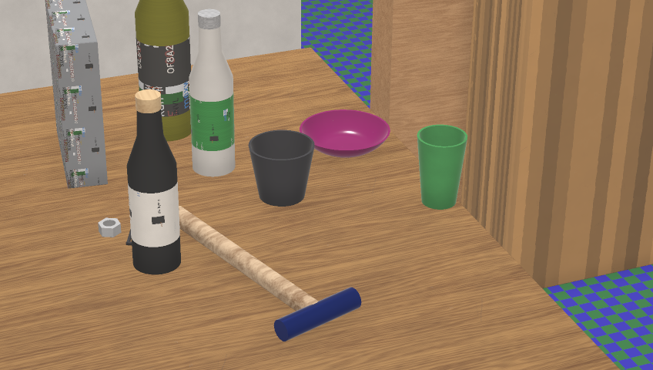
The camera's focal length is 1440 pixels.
need distance the cup at pixel (440,164) to the bowl at pixel (346,132)
Answer in a sentence. -> The cup at pixel (440,164) and the bowl at pixel (346,132) are 0.26 metres apart.
Taking 1 metre as the threshold, is the bowl at pixel (346,132) beyond it from the camera? -> yes
How far is the box at pixel (77,92) from where the picture was taken? Answer in a sentence. -> The image puts the box at pixel (77,92) at a depth of 1.91 metres.
Need the closer of the point at (163,85) and the hammer at pixel (273,282) to the camera. Answer in a sentence. -> Between the hammer at pixel (273,282) and the point at (163,85), the nearer to the camera turns out to be the hammer at pixel (273,282).
Depth-wise, which is further back, the point at (131,72) or the point at (88,77)? Answer in a sentence. -> For the point at (131,72) versus the point at (88,77), the deeper object is the point at (131,72).
